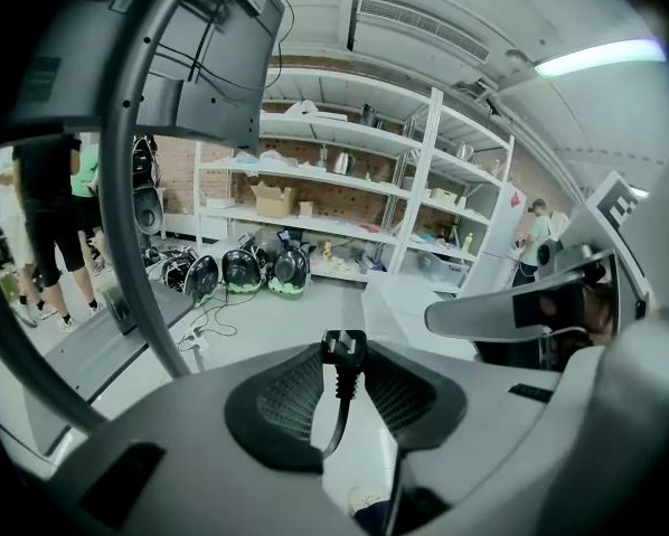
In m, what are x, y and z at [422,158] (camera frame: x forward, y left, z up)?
(1.129, -0.709, 0.888)

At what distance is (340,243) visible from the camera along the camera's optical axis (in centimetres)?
212.9

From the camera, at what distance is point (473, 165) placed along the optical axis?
3.842 feet

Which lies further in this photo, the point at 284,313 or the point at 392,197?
the point at 392,197

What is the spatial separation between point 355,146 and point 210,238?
220.6 cm

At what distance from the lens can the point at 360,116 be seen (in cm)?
107.6

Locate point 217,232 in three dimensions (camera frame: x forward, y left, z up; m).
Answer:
(2.010, 1.581, 0.475)

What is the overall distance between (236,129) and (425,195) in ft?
5.311

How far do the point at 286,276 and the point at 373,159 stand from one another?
1.599 meters

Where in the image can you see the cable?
(341,412)

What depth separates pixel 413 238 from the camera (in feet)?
4.912

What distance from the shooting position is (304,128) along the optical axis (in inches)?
47.48

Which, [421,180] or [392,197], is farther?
[392,197]

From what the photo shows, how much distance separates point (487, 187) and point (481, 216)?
45.4 cm

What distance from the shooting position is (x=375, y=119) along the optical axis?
1.090 m

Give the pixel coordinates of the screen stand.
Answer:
(125, 205)

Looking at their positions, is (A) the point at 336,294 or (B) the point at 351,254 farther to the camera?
(B) the point at 351,254

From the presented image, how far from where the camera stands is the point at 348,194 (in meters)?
1.893

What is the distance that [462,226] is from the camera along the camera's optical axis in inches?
72.74
